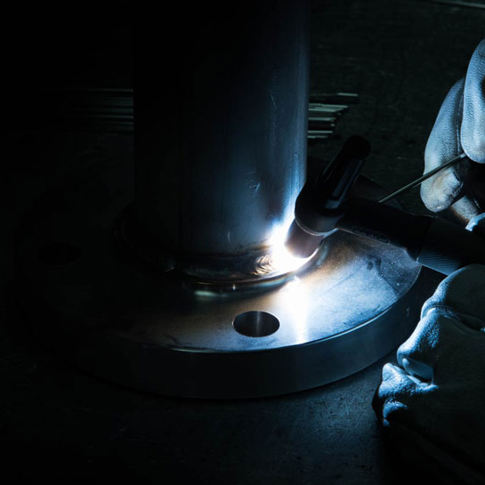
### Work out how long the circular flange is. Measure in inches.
6.7 inches

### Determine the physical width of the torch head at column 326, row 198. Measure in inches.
0.8 inches

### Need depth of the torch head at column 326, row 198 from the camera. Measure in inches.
18.9 inches

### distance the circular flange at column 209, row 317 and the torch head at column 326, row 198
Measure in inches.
3.0 inches

